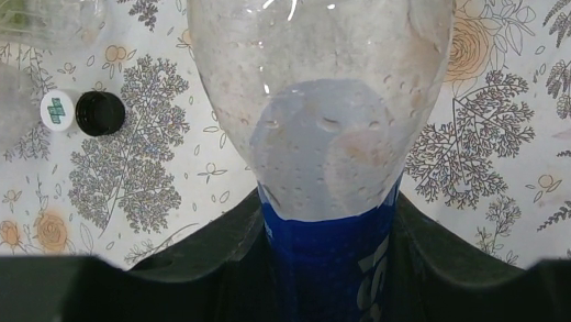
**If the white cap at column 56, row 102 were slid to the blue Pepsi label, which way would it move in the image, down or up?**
Down.

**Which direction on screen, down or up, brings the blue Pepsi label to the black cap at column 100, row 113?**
Up.

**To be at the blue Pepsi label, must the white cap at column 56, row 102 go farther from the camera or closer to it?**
Closer.

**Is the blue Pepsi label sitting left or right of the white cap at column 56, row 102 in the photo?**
Right.

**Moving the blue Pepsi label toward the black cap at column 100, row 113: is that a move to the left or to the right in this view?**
Left.

